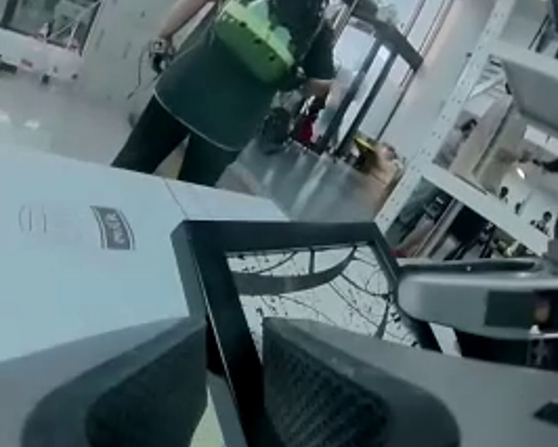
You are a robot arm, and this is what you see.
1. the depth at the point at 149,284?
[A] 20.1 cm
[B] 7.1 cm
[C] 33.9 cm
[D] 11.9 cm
[C] 33.9 cm
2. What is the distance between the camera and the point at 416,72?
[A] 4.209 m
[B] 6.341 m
[B] 6.341 m
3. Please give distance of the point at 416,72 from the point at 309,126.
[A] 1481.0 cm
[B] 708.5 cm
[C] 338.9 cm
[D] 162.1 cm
[C] 338.9 cm
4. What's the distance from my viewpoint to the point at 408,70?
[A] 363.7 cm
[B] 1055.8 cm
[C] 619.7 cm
[C] 619.7 cm
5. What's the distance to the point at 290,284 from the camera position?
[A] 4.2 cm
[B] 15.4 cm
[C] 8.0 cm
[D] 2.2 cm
[B] 15.4 cm
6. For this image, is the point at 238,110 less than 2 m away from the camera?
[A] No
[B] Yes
[B] Yes
